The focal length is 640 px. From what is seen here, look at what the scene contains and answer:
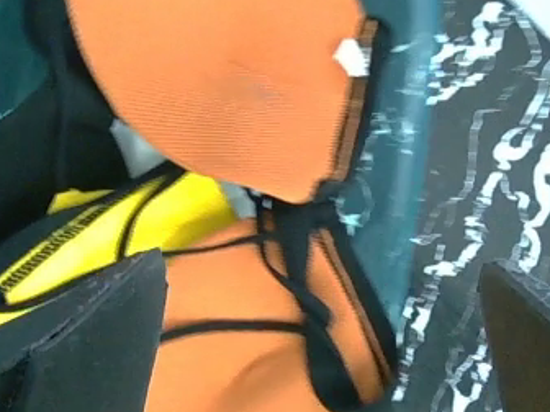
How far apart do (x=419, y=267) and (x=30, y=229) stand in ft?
0.859

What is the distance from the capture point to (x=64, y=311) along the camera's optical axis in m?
0.107

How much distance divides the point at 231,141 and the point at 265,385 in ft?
0.343

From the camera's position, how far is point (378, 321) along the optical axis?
277 millimetres

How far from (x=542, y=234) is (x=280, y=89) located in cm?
27.8

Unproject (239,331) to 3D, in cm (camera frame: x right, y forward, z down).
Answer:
(-1.5, 28.4, 5.5)

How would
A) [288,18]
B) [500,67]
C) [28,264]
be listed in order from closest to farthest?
[28,264]
[288,18]
[500,67]

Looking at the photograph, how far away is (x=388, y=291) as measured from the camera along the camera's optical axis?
33.7 cm

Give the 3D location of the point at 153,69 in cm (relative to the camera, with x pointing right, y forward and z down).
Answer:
(-5.1, 27.6, -5.8)

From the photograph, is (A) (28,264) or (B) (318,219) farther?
(B) (318,219)

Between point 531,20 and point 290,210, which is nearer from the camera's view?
point 290,210

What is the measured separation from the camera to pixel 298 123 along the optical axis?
288 mm

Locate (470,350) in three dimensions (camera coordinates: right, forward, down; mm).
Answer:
(139, 446, 103)

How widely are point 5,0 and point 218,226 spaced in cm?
17.9

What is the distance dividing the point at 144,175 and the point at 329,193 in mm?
82

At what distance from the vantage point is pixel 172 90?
27.6 cm

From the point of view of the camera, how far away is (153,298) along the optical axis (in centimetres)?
14.2

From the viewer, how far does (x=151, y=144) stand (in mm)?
267

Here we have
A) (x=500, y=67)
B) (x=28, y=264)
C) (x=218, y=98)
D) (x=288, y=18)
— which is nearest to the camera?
(x=28, y=264)

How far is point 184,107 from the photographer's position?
27.5 cm

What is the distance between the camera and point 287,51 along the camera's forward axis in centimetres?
29.9

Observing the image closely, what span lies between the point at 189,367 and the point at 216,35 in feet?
0.479
